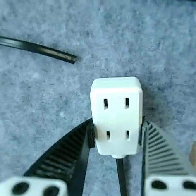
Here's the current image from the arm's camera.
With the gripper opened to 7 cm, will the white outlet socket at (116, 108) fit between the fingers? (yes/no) Yes
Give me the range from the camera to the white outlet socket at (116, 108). Approx. 10.6 cm
